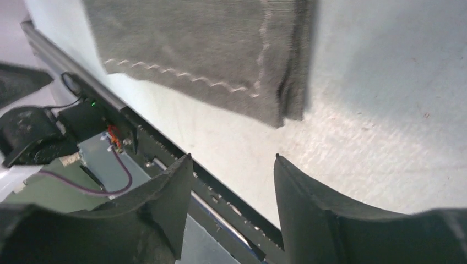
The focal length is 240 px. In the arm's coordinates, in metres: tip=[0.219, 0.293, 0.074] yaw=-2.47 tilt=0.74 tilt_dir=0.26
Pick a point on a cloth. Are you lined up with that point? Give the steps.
Cloth: at (221, 49)
Spot straight below the gripper: (274, 125)
Error right in the image ≈ -0.058 m
Error up in the image ≈ 0.044 m
Image right, in the arm's axes = (cos(yaw), sin(yaw)) = (cos(-2.47), sin(-2.47)) = (-0.783, -0.622)
Image up, in the arm's axes = (-sin(yaw), cos(yaw)) = (0.622, -0.783)
Move = error right × image right + error up × image up = -0.058 × (-0.783, -0.622) + 0.044 × (0.622, -0.783) = (0.073, 0.002) m
New position = tip + move = (0.219, 0.293) + (0.073, 0.002) = (0.292, 0.295) m
Distance to move = √(0.073² + 0.002²) = 0.073 m
Lined up (within 0.02 m)? 0.073 ≥ 0.02, so no
